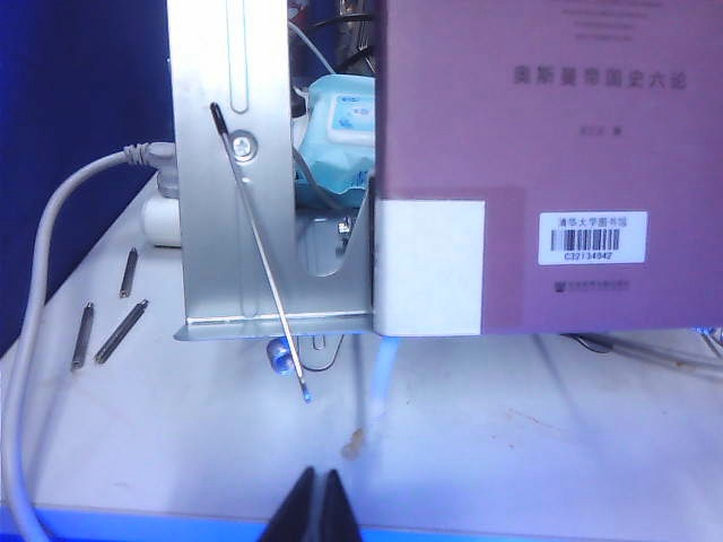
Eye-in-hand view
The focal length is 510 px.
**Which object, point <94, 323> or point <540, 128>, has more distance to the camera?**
I'd go with point <94, 323>.

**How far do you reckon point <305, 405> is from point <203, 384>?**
6 centimetres or so.

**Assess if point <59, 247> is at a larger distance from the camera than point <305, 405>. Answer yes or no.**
Yes.

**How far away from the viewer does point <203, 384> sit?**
About 28 centimetres from the camera.

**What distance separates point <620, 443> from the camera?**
I'd say 26 centimetres.

